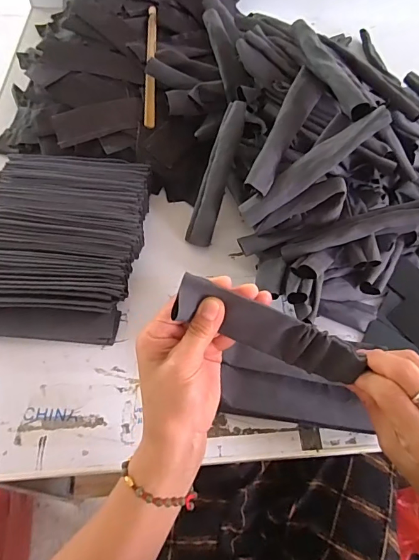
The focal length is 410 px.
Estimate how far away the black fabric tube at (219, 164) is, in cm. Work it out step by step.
Edges: (238, 100), (195, 246)
True span ≈ 19.6 cm
Span in pixels = sqrt((238 - 195)^2 + (246 - 100)^2) = 152 px
Distance = focal length * true span / span in pixels = 410 * 19.6 / 152 = 52.9 cm
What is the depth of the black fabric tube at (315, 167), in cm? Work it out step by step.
Edges: (244, 221), (386, 109)
True span ≈ 19.8 cm
Span in pixels = sqrt((386 - 244)^2 + (221 - 109)^2) = 181 px
Distance = focal length * true span / span in pixels = 410 * 19.8 / 181 = 44.9 cm
